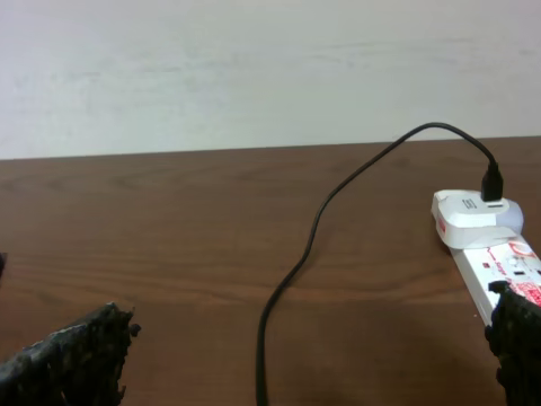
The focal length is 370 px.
| the spot at (266, 240) vs the spot at (338, 105) nearer | The spot at (266, 240). |
| the spot at (451, 176) depth from viewpoint | 47.2 cm. |
| which nearer the spot at (11, 211) vs the spot at (26, 244) | The spot at (26, 244). |
| the spot at (46, 146) depth value | 67.8 cm. |
